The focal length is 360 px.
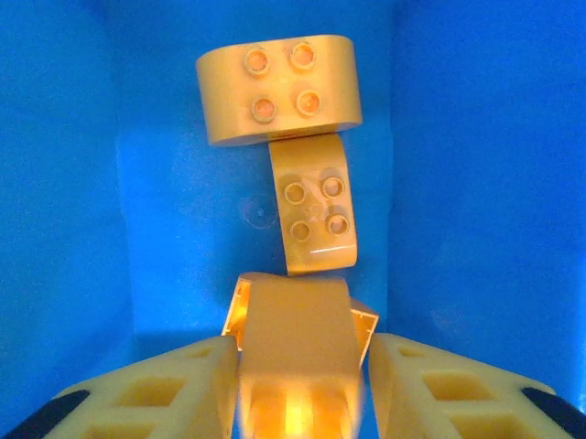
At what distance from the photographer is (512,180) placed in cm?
9.0

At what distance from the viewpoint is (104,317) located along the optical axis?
14.4cm

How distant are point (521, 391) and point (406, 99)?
123mm

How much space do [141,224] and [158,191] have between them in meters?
0.017

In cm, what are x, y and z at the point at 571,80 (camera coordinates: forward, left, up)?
(7.1, -5.5, 2.8)

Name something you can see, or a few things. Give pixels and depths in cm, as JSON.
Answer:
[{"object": "orange lego", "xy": [298, 325], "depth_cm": 10.4}, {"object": "blue tray", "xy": [476, 183], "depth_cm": 10.5}]

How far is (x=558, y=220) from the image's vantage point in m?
0.075

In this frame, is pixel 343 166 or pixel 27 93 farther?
pixel 343 166

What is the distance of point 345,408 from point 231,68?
11.2cm

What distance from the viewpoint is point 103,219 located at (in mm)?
146

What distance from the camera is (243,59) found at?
0.124 metres

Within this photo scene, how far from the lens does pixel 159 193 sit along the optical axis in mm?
165

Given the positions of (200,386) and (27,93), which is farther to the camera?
(27,93)

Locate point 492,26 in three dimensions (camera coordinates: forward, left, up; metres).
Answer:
(0.095, -0.052, 0.052)

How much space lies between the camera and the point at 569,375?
7.4 centimetres

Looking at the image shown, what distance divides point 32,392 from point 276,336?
0.233ft

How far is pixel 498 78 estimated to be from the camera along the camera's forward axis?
93 millimetres

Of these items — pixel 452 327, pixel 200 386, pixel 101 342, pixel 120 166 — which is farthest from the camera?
pixel 120 166
